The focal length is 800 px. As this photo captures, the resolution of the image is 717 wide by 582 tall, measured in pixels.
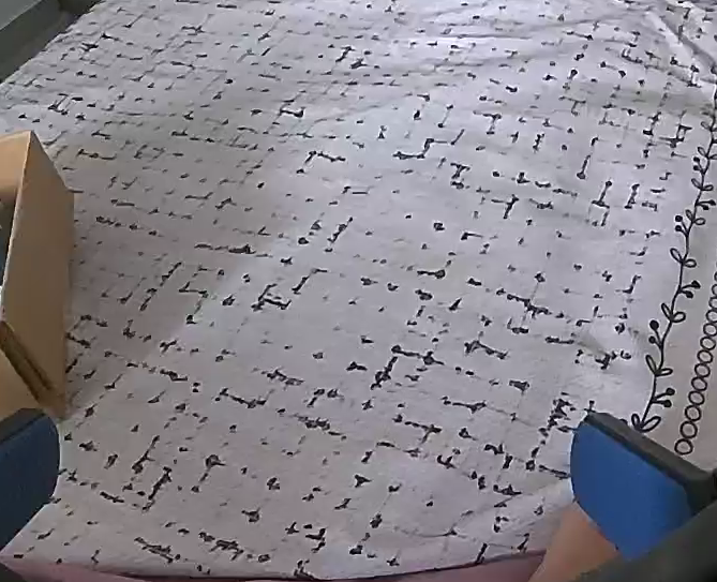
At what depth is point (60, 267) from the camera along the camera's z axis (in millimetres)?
520

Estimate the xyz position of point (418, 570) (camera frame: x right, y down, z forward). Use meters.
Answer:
(0.030, 0.135, 0.369)

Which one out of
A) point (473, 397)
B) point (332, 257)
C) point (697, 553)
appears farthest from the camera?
point (332, 257)

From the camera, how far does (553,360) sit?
454 mm

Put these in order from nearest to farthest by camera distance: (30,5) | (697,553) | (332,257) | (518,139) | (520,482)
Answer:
(697,553) < (520,482) < (332,257) < (518,139) < (30,5)

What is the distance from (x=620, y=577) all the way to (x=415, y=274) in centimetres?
44.2

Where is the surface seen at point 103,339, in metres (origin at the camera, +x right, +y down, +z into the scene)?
(-0.170, 0.034, 0.517)

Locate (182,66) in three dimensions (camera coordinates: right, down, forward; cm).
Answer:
(-17.1, -21.8, 74.8)

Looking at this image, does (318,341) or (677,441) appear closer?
(677,441)

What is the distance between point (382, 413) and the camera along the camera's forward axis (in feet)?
1.45

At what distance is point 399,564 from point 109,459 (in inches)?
7.15

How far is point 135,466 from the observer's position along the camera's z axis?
0.44m

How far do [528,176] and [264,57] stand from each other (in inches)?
12.30

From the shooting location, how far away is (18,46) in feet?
6.00

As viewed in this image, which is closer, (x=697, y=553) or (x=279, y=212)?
(x=697, y=553)

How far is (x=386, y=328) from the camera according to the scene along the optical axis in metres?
0.48

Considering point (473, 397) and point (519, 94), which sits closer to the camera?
point (473, 397)

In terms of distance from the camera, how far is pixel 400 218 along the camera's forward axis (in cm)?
55.0

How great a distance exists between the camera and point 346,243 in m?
0.54

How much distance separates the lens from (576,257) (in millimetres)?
512

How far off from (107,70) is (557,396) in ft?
1.86

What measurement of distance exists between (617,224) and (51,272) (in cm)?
38.1

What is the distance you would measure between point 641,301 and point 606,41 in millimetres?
308
